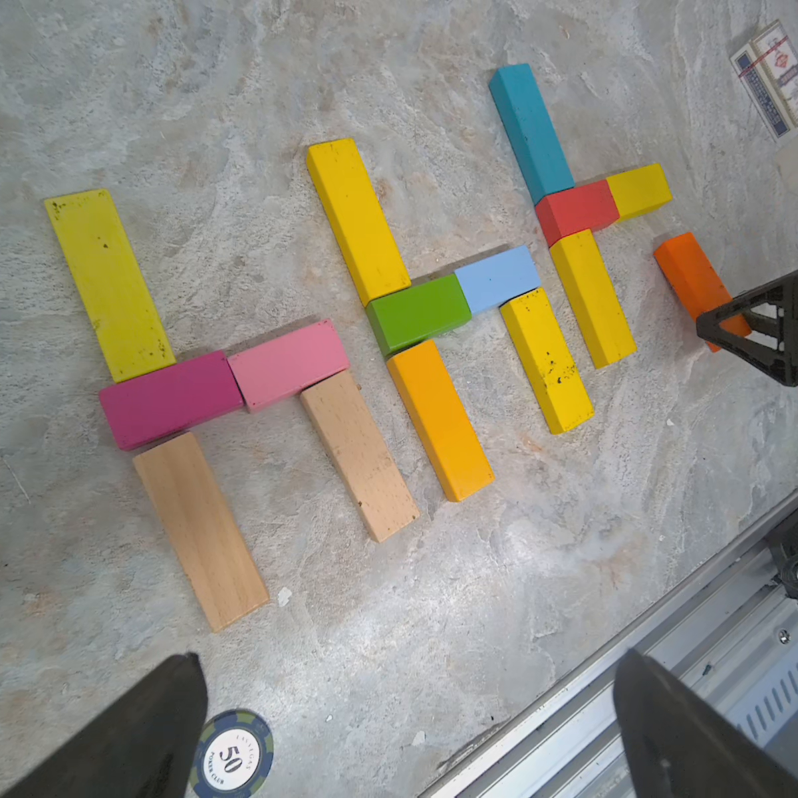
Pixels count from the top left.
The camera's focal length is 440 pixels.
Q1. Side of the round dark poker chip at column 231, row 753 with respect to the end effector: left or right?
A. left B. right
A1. A

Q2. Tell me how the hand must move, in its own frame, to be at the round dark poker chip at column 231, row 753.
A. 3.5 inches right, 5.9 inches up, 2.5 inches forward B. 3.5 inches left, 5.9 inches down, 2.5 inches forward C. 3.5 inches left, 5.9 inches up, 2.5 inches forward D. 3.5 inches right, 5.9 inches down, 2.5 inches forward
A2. B

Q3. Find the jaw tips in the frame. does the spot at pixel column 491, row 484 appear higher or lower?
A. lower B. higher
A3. B

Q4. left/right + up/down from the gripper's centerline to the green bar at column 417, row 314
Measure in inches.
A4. 0.1 inches right, 0.7 inches up

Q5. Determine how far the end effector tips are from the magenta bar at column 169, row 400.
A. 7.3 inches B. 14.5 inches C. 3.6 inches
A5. A

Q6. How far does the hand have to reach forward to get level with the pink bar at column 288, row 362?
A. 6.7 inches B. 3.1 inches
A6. A

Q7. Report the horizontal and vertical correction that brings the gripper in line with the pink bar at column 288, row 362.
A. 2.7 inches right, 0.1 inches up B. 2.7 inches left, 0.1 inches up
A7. B

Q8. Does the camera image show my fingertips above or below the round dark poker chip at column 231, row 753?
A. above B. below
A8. A

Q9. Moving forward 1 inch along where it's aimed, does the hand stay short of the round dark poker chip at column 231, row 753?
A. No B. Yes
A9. B

